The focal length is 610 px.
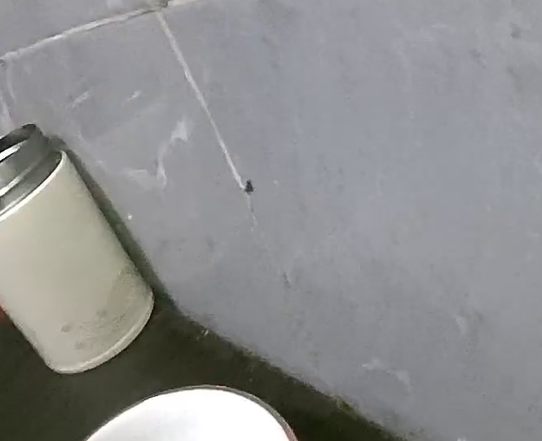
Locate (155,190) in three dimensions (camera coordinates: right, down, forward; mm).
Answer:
(-41, -12, 216)

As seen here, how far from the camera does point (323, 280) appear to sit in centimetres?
16.7

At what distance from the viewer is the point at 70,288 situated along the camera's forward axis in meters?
0.253

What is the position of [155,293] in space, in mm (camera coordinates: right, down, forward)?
(-58, 35, 298)

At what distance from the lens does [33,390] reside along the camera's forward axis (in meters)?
0.274

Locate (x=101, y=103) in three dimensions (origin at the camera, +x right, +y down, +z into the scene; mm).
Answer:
(-57, -42, 201)

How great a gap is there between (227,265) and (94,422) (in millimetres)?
94

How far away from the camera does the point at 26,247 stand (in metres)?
0.238

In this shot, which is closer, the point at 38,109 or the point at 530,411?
the point at 530,411

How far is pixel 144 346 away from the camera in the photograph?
0.267 meters

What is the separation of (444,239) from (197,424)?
89 mm

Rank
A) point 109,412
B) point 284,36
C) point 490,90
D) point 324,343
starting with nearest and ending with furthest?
point 490,90 → point 284,36 → point 324,343 → point 109,412

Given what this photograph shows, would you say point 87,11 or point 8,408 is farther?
point 8,408

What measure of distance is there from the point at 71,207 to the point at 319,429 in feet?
0.454

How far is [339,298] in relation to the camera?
166 millimetres

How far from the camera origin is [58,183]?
0.799 ft

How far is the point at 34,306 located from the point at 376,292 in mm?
167

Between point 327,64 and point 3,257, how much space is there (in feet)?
0.589

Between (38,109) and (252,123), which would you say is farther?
(38,109)

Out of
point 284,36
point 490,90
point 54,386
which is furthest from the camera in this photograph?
point 54,386

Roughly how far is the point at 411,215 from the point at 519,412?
0.056 meters

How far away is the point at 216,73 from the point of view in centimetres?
14.2

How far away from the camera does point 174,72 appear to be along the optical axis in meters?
0.155
